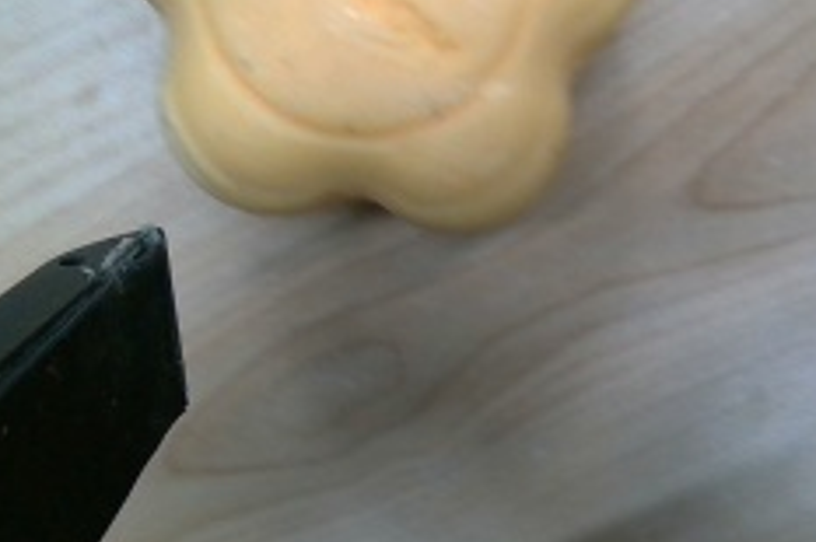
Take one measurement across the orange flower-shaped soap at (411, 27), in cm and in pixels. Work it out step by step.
Physical span ≈ 5.2 cm
Edges: (169, 27), (611, 27)
Span in pixels = 611 - 169 = 442 px
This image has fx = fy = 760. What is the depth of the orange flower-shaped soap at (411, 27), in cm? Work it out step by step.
Distance from the camera = focal length · physical span / span in pixels = 760 · 5.2 / 442 = 8.9 cm
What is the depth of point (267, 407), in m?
0.127
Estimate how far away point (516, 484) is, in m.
0.128
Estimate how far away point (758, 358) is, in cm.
12.4
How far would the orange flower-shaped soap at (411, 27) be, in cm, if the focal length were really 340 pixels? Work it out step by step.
Distance from the camera = focal length · physical span / span in pixels = 340 · 5.2 / 442 = 4.0 cm
